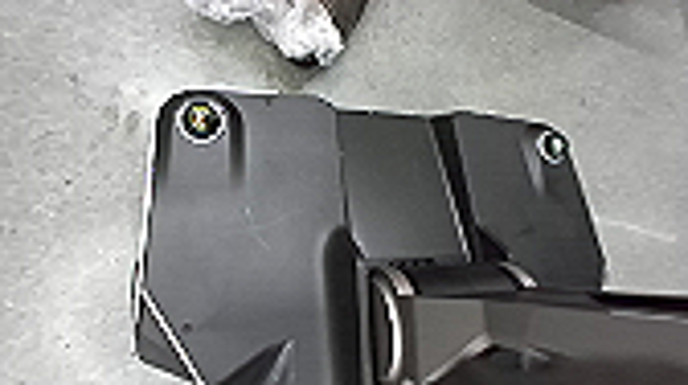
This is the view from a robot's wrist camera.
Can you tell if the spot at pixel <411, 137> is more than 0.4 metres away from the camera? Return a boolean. True
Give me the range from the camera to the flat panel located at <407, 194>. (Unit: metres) Roughly 0.547 metres from the viewpoint.
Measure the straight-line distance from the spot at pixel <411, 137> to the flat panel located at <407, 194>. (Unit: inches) That's roughly 4.3 inches.
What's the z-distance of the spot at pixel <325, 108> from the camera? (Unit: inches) Maybe 20.3 inches.
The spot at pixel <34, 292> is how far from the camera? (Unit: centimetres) That's 61.9 centimetres.
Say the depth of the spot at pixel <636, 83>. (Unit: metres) Maybe 1.235 metres.
